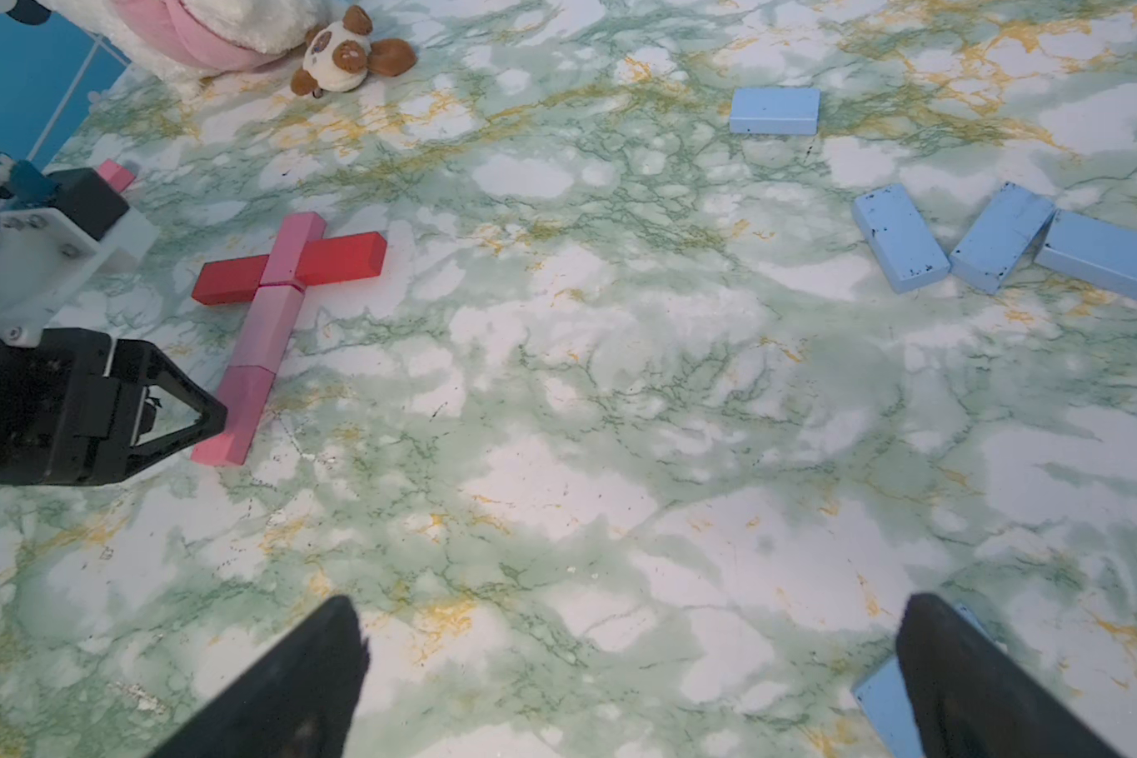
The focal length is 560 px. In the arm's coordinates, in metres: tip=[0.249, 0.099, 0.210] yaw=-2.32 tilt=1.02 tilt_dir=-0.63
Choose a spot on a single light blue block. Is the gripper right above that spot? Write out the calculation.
Single light blue block: pixel (776, 112)
Going straight down, the gripper lands at: (694, 656)
Error right in the picture ~ 0.075 m
Error up in the picture ~ 0.305 m
Picture right, in the arm's axes = (cos(yaw), sin(yaw)) = (cos(-2.32), sin(-2.32)) = (-0.681, -0.732)
Picture up, in the arm's axes = (-sin(yaw), cos(yaw)) = (0.732, -0.681)
Move = error right * picture right + error up * picture up = 0.075 * (-0.681, -0.732) + 0.305 * (0.732, -0.681) = (0.172, -0.263) m
Goal = tip + move = (0.249, 0.099) + (0.172, -0.263) = (0.421, -0.164) m
Distance to move = sqrt(0.172**2 + (-0.263)**2) = 0.314 m
Lined up (within 0.02 m)? 0.314 >= 0.02, so no
